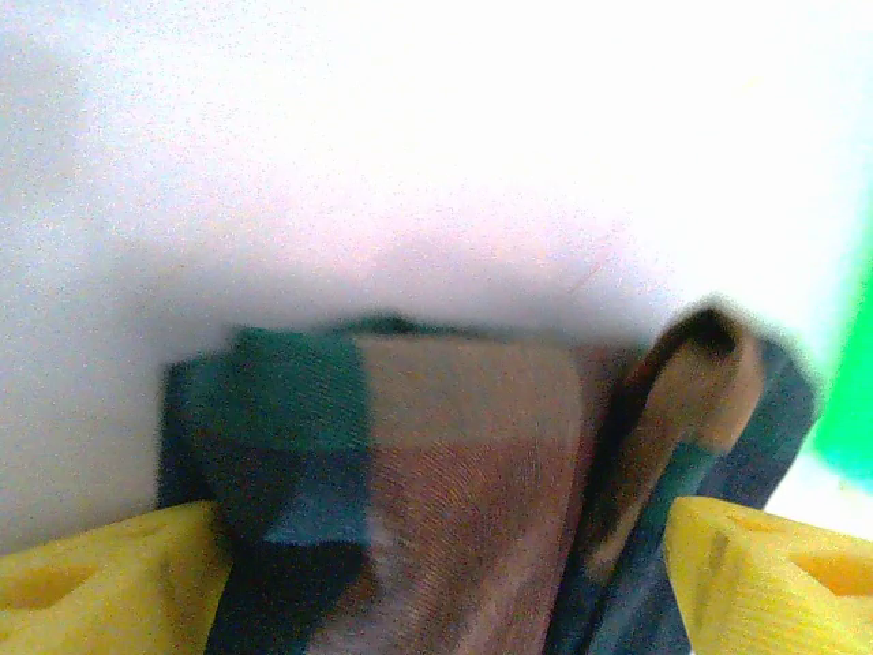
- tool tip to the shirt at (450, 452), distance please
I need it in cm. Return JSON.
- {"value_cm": 1.8}
